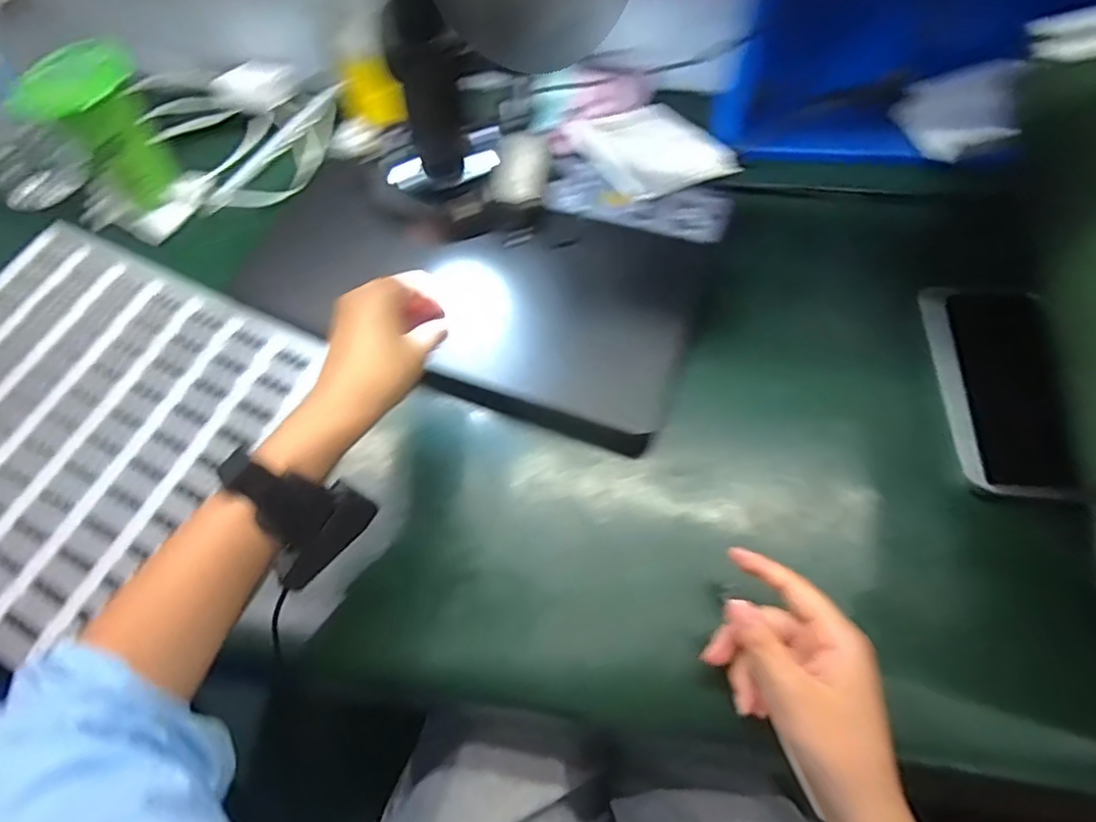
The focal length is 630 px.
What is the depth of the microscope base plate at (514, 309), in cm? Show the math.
Opposite edges: (271, 225), (684, 357)
Physical size across the line of sight ≈ 36.3 cm
Apparent size = √((684 − 271)² + (357 − 225)²) = 434 px
Depth = focal length × physical size / apparent size = 630 × 36.3 / 434 = 52.7 cm
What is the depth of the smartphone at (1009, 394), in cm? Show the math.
Opposite edges: (977, 290), (1022, 499)
Physical size across the line of sight ≈ 14.7 cm
Apparent size = √((1022 − 977)² + (499 − 290)²) = 214 px
Depth = focal length × physical size / apparent size = 630 × 14.7 / 214 = 43.3 cm
